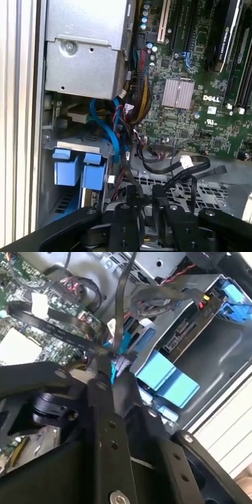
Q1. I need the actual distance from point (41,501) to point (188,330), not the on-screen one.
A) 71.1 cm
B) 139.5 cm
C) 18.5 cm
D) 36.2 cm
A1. C

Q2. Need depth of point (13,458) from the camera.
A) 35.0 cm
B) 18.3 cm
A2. A

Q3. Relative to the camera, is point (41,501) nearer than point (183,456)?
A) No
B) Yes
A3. B

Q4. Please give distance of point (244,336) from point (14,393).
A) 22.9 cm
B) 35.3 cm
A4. A

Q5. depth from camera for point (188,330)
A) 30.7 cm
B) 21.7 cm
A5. B

